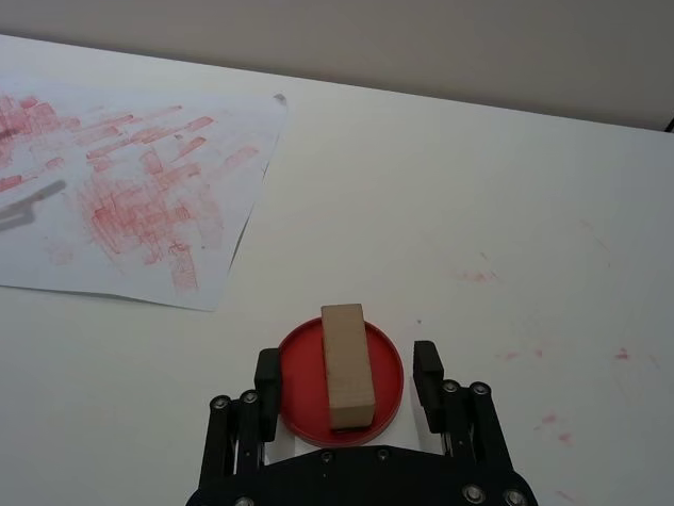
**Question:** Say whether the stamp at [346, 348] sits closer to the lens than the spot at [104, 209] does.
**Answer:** Yes.

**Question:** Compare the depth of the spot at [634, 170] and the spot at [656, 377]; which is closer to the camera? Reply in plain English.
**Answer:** Closer: the spot at [656, 377]

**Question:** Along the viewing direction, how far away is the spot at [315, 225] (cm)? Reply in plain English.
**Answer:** Roughly 27.5 cm.

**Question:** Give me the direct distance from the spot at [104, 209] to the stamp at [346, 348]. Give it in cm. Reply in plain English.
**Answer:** Estimated: 20.4 cm.

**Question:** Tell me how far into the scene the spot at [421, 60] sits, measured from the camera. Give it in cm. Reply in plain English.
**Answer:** Approximately 34.6 cm.

